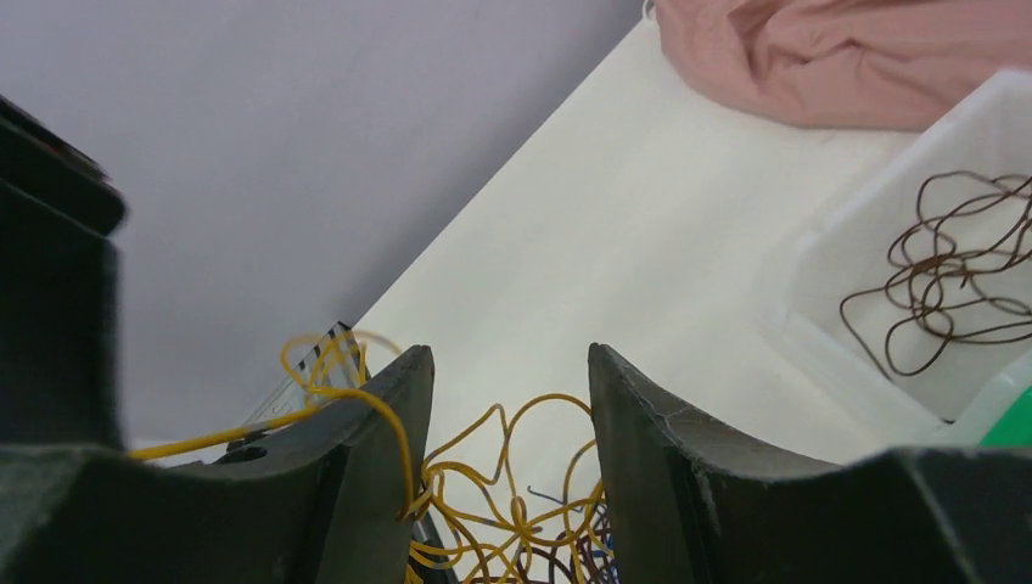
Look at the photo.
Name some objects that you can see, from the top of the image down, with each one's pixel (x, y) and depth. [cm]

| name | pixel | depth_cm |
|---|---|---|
| pink cloth | [862, 63] | 38.9 |
| white plastic bin | [802, 286] | 30.6 |
| brown string bundle | [943, 287] | 30.3 |
| green object | [1014, 428] | 20.9 |

